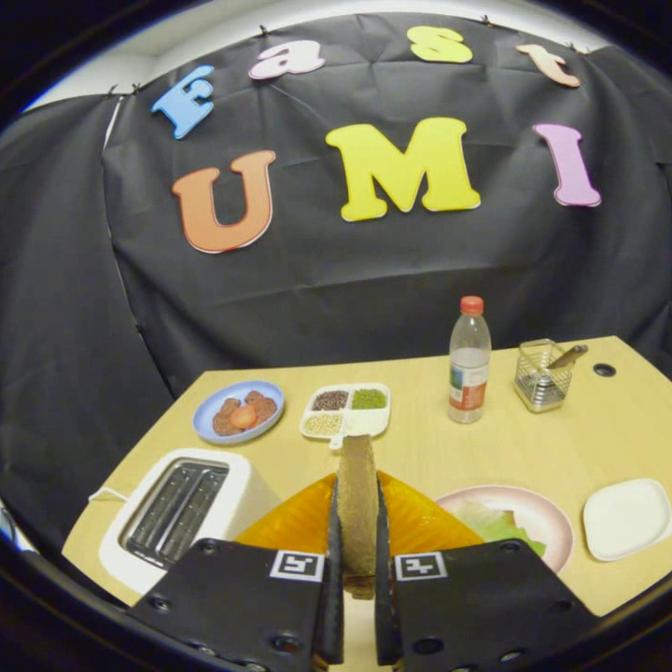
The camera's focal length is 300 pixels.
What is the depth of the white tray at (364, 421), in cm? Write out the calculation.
Physical span ≈ 16.2 cm
Edges: (301, 418), (390, 414)
Apparent span = √((390 - 301)² + (418 - 414)²) = 89 px
Distance from the camera = focal length × physical span / apparent span = 300 × 16.2 / 89 = 54.6 cm
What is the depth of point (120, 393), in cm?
69.7
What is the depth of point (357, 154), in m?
0.625
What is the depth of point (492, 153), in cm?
58.8
